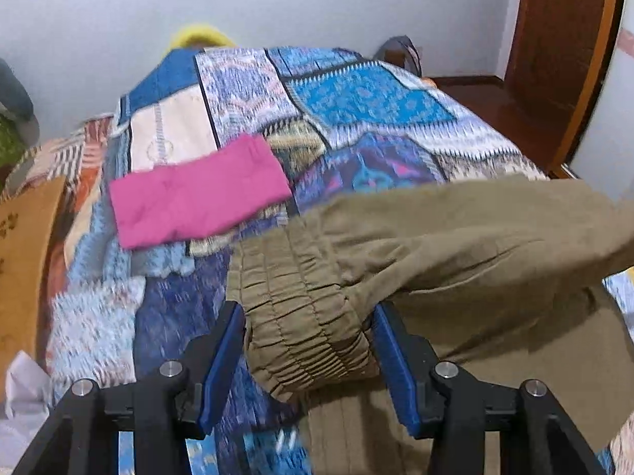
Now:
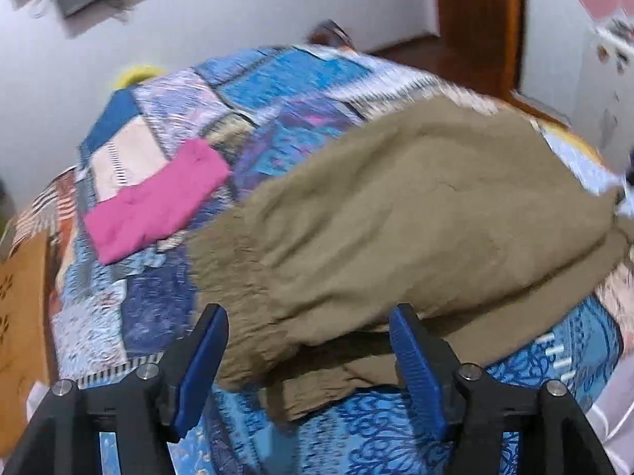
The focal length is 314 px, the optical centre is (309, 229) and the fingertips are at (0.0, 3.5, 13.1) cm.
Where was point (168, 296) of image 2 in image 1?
[196, 320]
